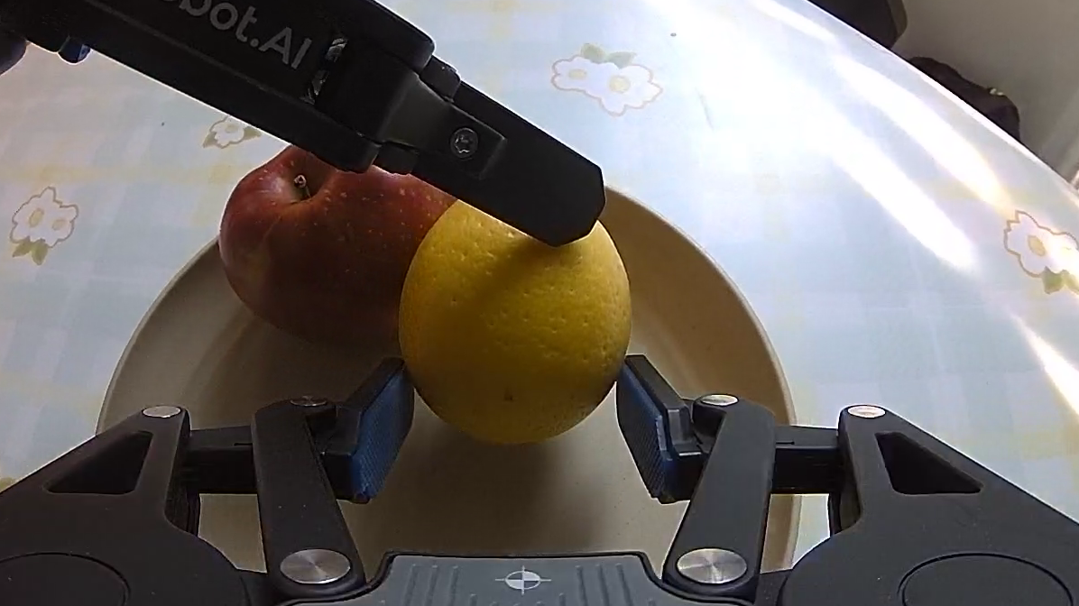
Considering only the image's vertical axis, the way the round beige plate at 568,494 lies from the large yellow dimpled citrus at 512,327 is down.
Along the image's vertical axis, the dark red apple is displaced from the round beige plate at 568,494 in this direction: up.
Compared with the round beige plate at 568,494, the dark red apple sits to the left in the photo.
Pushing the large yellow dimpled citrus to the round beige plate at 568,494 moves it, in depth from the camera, farther
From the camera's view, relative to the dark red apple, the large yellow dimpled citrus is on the right.
